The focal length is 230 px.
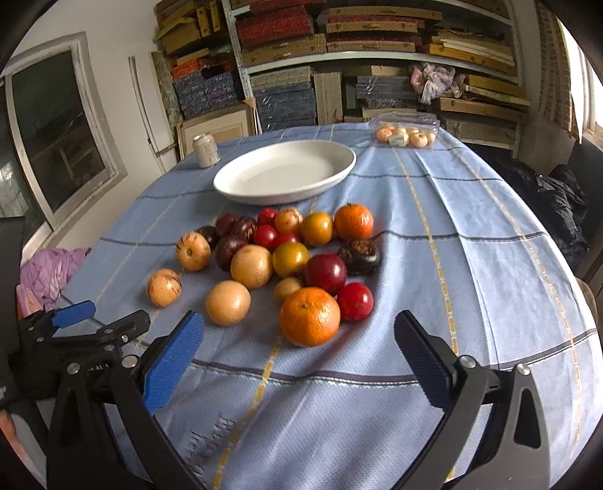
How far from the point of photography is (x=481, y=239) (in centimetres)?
22.2

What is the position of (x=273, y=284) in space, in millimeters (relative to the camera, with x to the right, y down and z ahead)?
(-24, 37, 232)

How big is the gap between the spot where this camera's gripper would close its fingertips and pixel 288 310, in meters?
0.039

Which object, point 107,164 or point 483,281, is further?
point 107,164

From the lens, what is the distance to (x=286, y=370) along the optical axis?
164 mm

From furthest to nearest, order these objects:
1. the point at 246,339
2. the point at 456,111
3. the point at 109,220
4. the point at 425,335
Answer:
the point at 109,220 > the point at 456,111 > the point at 246,339 > the point at 425,335

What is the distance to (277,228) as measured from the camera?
26.8 cm

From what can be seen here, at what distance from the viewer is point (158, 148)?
133.4cm

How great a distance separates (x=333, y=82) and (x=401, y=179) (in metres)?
1.199

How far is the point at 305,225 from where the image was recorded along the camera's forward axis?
0.255m

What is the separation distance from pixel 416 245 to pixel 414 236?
0.017 m

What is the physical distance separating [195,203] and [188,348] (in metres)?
0.382

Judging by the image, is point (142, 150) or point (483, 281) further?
point (142, 150)

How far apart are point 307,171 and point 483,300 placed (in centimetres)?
35.2

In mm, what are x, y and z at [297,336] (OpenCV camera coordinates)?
(-1, 64, 160)

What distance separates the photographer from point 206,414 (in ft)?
0.449

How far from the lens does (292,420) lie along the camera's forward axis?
0.126 meters

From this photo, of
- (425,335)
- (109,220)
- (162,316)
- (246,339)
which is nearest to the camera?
(425,335)

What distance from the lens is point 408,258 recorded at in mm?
228

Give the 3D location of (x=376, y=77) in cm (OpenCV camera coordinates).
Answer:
(46.5, -101.1, 103.6)

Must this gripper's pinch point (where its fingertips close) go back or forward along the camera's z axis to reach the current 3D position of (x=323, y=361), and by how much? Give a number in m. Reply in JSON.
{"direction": "forward", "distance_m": 0.032}

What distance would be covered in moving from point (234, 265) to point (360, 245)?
127 mm

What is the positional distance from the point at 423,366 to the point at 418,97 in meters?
1.492

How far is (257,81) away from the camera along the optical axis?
47.29 inches

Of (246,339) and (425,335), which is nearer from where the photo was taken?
(425,335)

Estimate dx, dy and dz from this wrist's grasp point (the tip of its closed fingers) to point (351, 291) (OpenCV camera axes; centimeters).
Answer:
(4.2, -0.1, 5.4)

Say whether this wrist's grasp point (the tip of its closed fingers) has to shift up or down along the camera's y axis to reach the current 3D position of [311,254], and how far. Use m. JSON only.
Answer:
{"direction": "up", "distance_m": 0.029}
